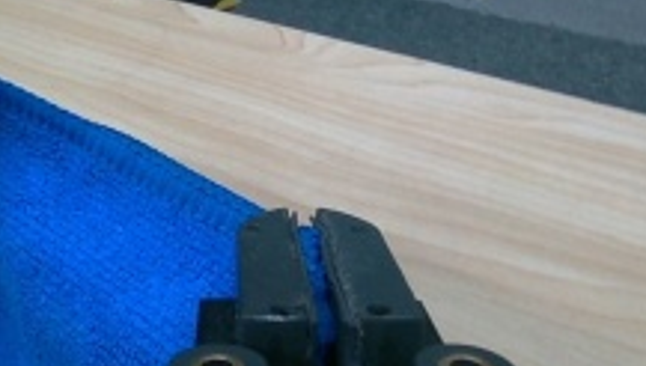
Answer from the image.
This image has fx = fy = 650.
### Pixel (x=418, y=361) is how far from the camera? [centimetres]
Maybe 7cm.

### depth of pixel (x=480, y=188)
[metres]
The camera is 0.31m from pixel (x=480, y=188).

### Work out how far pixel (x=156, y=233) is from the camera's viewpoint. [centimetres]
It's about 11cm away.

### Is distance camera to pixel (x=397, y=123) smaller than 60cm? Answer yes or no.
Yes

